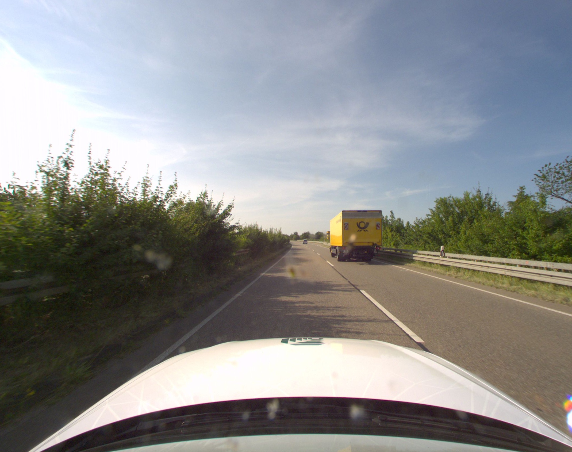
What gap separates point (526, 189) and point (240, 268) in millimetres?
32817

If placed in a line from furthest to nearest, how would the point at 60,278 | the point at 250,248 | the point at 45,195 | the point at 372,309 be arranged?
the point at 250,248
the point at 372,309
the point at 45,195
the point at 60,278

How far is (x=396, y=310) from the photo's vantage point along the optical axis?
541 cm

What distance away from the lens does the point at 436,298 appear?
260 inches

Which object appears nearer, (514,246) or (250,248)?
(514,246)

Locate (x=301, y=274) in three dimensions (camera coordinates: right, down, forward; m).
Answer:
(0.71, 2.18, 11.52)

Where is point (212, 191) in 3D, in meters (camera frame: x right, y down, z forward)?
(-2.85, -1.29, 10.42)

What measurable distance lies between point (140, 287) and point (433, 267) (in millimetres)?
12535

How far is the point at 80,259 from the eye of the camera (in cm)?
393

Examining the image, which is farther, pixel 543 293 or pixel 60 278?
pixel 543 293

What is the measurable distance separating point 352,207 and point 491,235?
291 inches

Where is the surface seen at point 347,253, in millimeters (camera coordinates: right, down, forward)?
(3747, 1660, 15409)

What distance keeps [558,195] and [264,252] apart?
2695cm

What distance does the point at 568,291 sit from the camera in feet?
20.0

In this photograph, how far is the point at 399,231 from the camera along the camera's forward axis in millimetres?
34629

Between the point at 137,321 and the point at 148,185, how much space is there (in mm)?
2838

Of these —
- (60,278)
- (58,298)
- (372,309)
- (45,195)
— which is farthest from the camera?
(372,309)

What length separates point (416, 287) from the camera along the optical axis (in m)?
8.12

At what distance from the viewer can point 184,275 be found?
24.9ft

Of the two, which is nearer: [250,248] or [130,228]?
[130,228]

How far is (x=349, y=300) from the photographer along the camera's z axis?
6.42 metres

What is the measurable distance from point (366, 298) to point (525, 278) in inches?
205

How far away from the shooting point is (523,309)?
17.4ft
